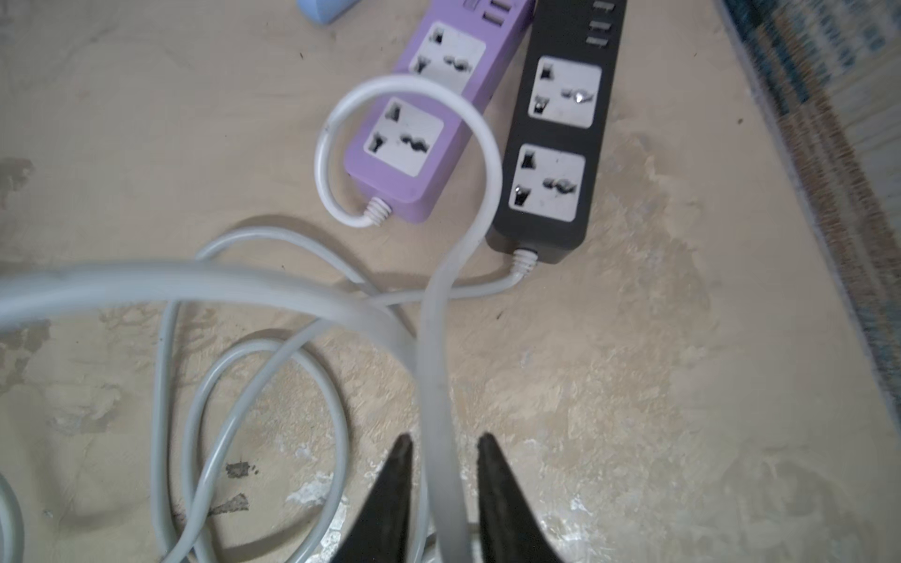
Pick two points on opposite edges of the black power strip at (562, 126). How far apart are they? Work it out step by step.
Real size ≈ 4.8 cm
Edges: (512, 118), (603, 134)
Size in pixels = √((603 - 512)² + (134 - 118)²) = 92 px
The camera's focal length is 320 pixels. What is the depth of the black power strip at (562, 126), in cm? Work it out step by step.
Depth = focal length × real size / size in pixels = 320 × 4.8 / 92 = 16.7 cm
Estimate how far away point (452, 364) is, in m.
0.18
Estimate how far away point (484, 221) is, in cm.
16.6
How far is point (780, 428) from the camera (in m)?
0.17
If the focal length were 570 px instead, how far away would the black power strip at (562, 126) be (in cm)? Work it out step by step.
Depth = focal length × real size / size in pixels = 570 × 4.8 / 92 = 29.7 cm
